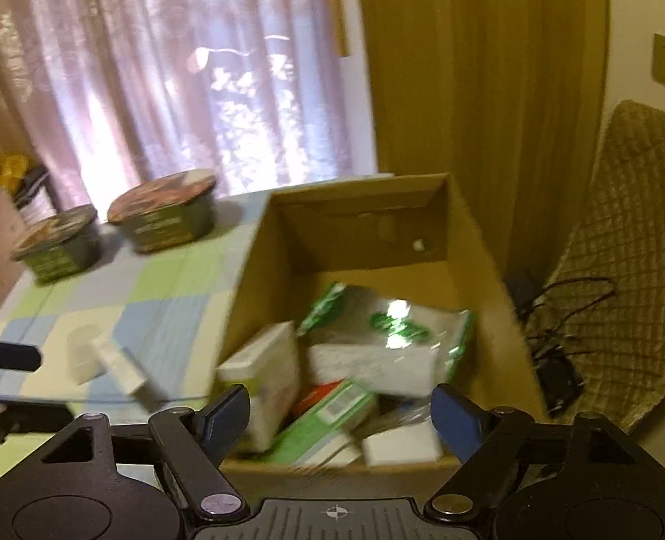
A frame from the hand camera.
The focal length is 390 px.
Prompt: If you measured from the camera, would the spot at 501,352 or the spot at 578,227 be closer? Tell me briefly.
Response: The spot at 501,352.

Prompt: Is the spot at 13,344 nearer than 0.12 m to the camera or not?
Response: no

Prompt: Say which is nearer to the lens: the spot at 267,302 or the spot at 507,340. Answer in a sentence.
Response: Pretty sure it's the spot at 507,340.

Prompt: Need depth of the spot at 386,519 from the camera. Tell me briefly.
Response: About 0.052 m from the camera.

